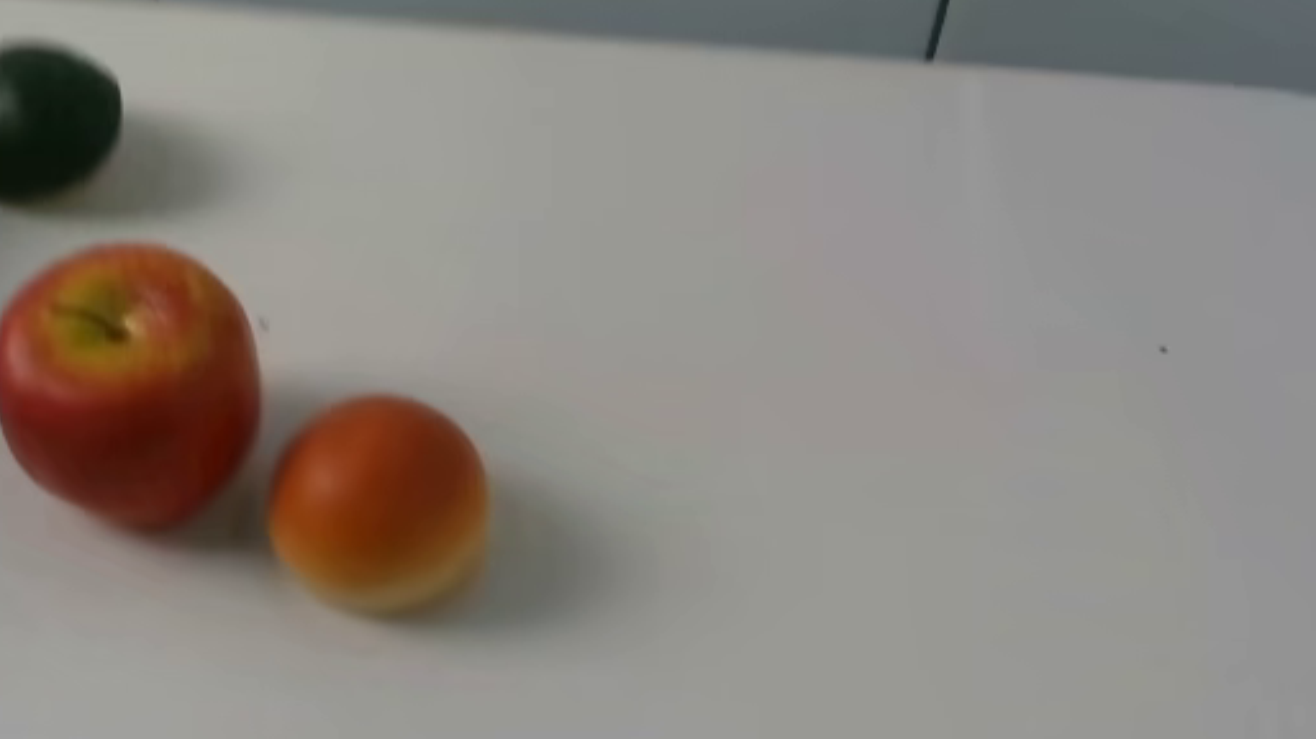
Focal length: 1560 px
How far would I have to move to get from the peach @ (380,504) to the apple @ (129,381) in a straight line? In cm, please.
7.9cm.

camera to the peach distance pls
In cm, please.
43.2cm.

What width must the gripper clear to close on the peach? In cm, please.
6.3cm.

